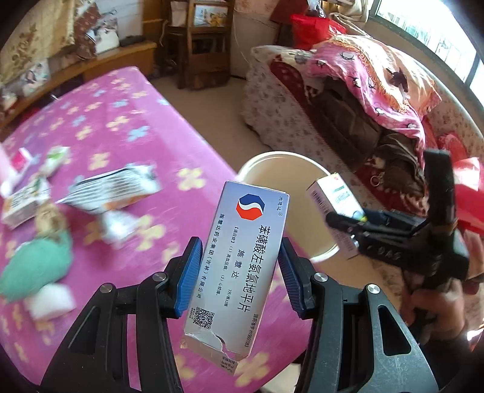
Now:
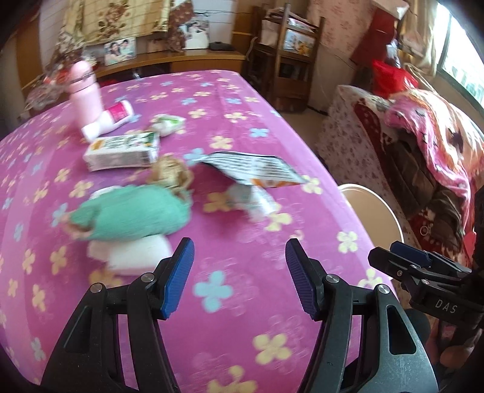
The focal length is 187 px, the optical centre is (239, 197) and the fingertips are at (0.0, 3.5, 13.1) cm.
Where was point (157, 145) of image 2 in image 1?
[47, 187]
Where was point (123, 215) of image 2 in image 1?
[17, 278]
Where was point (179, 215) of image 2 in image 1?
[59, 260]
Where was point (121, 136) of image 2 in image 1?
[20, 191]
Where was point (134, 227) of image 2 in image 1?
[28, 284]
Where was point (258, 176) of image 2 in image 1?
[110, 199]
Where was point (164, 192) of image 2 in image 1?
[42, 243]
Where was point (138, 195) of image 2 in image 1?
[23, 255]
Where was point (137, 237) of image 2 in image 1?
[36, 290]
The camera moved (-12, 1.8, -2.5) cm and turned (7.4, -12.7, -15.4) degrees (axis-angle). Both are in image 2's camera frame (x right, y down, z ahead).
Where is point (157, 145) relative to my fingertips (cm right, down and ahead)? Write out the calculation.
Match in image 1: (47, 187)
Lens distortion: too large to triangulate
Depth by eye ≈ 26.5 cm
Right of the camera ≈ -12.9 cm
Down from the camera ≈ -8.3 cm
Offset = (right, down, depth) - fingertips = (-12.9, -8.3, 26.5) - (0.0, 3.5, 13.1) = (-12.9, -11.8, 13.4) cm
If I closed now, would that point be between the fingertips? no
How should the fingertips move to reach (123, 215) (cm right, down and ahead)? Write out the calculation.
Match in image 1: (17, 278)
Lens distortion: too large to triangulate
Depth by eye ≈ 12.2 cm
Right of the camera ≈ -8.9 cm
Down from the camera ≈ 1.4 cm
Offset = (right, down, depth) - fingertips = (-8.9, 1.4, 12.2) - (0.0, 3.5, 13.1) = (-8.9, -2.1, -0.9) cm
If I closed now, would that point be between the fingertips? no
